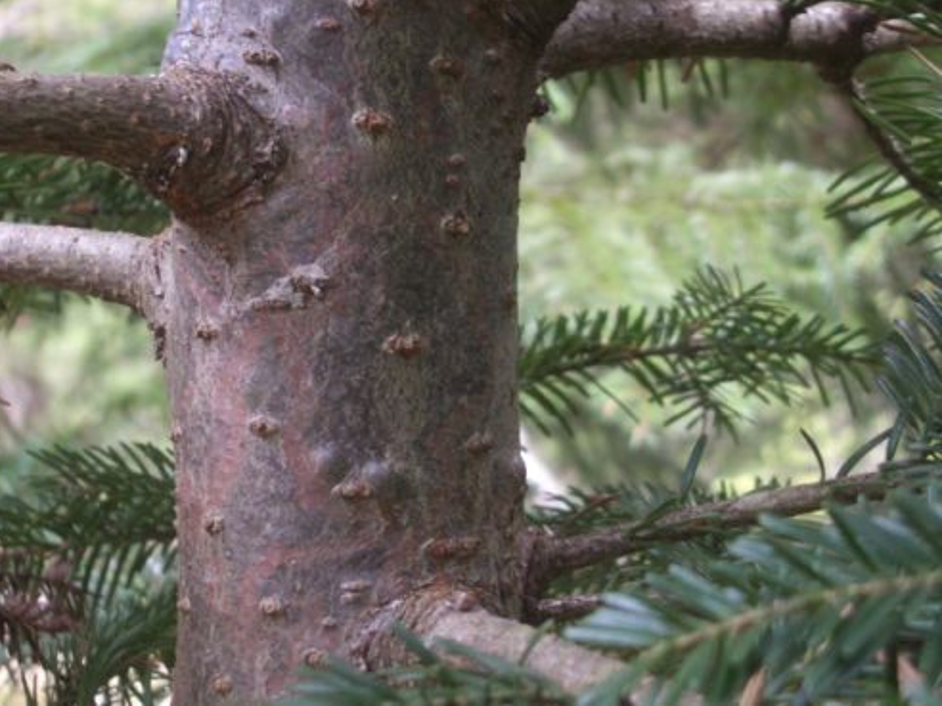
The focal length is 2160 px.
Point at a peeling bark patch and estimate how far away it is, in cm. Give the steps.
Position in the image: (291, 291)
Opposite edges: (242, 310), (326, 276)
Apparent span = √((326 − 242)² + (310 − 276)²) = 91 px
Actual span ≈ 3.3 cm
Distance = focal length × actual span ÷ apparent span = 2160 × 3.3 ÷ 91 = 78.3 cm
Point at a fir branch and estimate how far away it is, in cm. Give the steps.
Position in the image: (694, 523)
Opposite edges: (529, 565), (897, 477)
Apparent span = √((897 − 529)² + (565 − 477)²) = 378 px
Actual span ≈ 14.2 cm
Distance = focal length × actual span ÷ apparent span = 2160 × 14.2 ÷ 378 = 81.1 cm
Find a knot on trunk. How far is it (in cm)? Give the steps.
Position in the image: (211, 148)
Opposite edges: (201, 217), (221, 75)
Apparent span = √((221 − 201)² + (217 − 75)²) = 143 px
Actual span ≈ 5.1 cm
Distance = focal length × actual span ÷ apparent span = 2160 × 5.1 ÷ 143 = 77.0 cm
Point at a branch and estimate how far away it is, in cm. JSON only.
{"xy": [113, 127], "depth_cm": 73.0}
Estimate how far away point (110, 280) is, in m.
0.898
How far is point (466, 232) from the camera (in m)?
0.804
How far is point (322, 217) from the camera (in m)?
0.788
